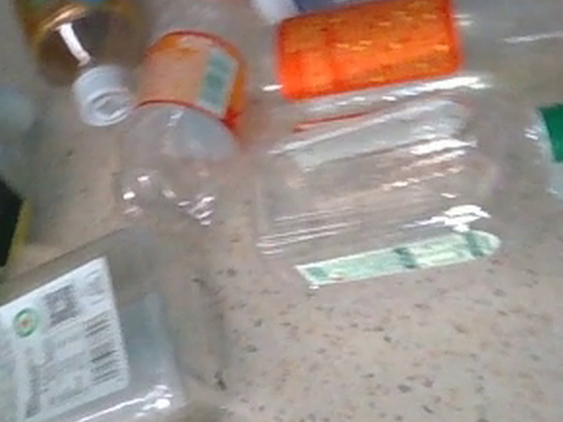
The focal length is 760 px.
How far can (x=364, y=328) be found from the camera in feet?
1.094

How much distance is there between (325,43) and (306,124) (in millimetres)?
36

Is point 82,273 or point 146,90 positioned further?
point 146,90

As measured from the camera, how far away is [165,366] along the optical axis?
0.303 m

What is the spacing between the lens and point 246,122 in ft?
1.258

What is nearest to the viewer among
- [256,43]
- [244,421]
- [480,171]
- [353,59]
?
[480,171]

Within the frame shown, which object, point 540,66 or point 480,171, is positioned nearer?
point 480,171

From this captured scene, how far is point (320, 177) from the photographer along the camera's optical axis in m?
0.310

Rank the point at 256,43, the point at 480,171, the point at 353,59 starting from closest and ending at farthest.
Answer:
the point at 480,171 → the point at 353,59 → the point at 256,43

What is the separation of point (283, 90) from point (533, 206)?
109 millimetres

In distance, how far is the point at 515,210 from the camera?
11.33 inches

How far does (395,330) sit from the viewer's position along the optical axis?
1.077 ft

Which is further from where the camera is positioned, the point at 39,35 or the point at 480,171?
the point at 39,35

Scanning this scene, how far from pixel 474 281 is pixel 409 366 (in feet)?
0.145

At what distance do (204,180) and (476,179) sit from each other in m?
0.121

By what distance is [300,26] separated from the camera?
0.325 metres

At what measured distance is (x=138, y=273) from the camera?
32.5 cm

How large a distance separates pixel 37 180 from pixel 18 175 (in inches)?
0.68

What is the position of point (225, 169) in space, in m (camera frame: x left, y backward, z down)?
(0.026, -0.350, -0.020)

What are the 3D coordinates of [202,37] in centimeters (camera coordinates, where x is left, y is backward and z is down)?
(3.8, -35.7, -8.3)

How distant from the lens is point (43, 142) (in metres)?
0.448

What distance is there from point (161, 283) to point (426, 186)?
118 mm

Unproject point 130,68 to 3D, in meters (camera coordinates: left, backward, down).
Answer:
(0.085, -0.415, -0.080)
